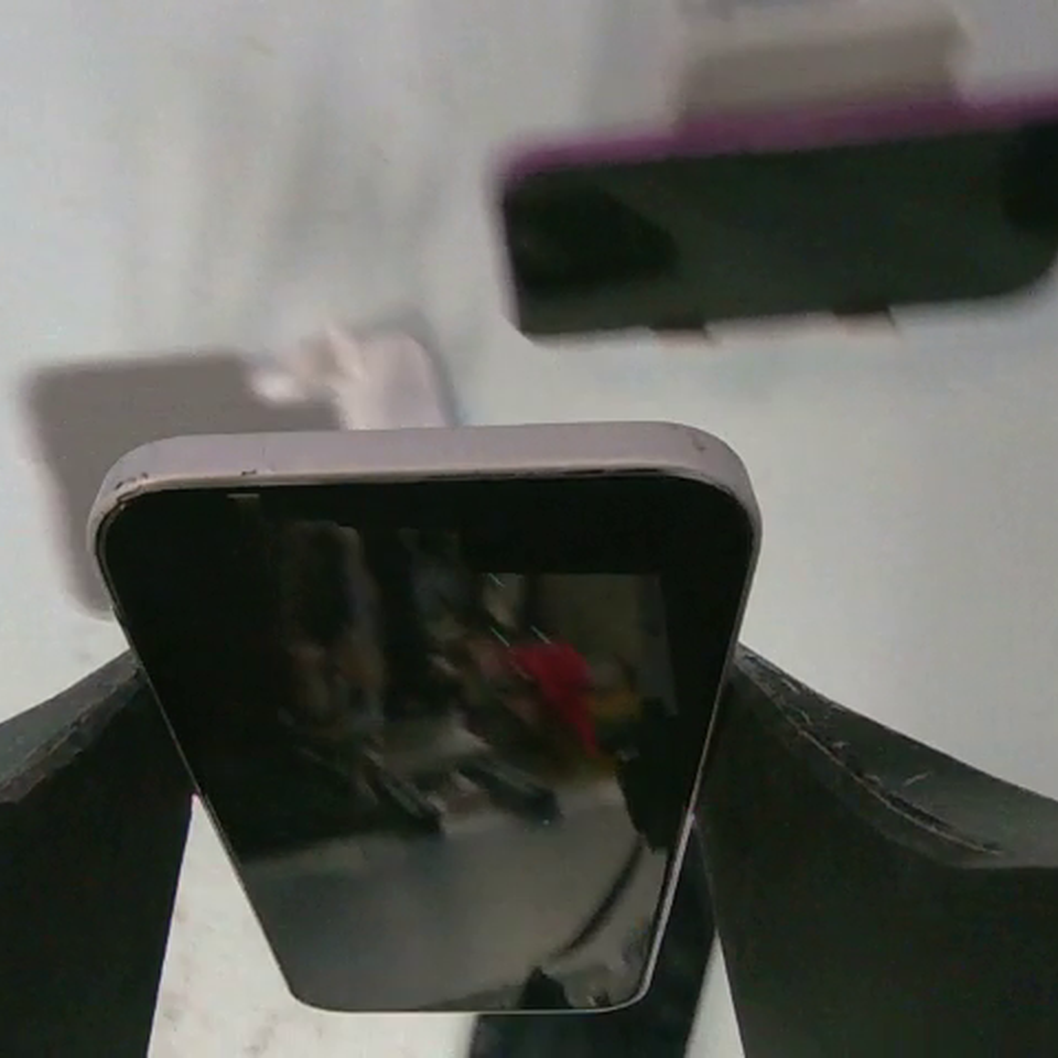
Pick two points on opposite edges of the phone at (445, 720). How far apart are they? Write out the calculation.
True span ≈ 6.9 cm
Edges: (171, 728), (715, 713)
Apparent span = √((715 - 171)² + (728 - 713)²) = 544 px
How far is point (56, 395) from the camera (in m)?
0.35
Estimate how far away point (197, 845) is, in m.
0.35
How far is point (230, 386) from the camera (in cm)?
33.6
